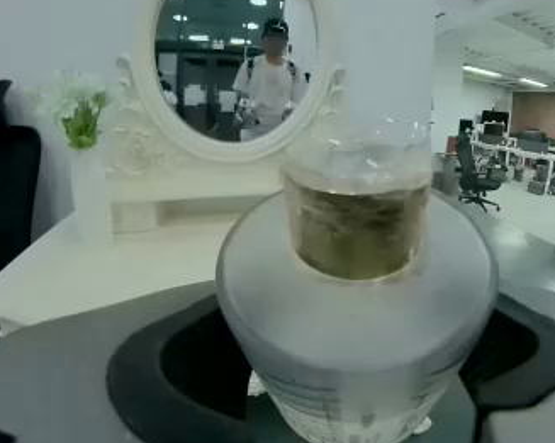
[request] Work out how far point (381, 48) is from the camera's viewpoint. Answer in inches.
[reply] approx. 25.3 in
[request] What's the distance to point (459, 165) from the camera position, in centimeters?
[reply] approx. 306.5 cm
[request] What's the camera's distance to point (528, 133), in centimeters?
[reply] approx. 333.8 cm
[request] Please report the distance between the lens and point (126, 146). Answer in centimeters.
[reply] approx. 64.4 cm
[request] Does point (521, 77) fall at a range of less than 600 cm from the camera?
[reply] yes
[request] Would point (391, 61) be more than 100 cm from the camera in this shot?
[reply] no
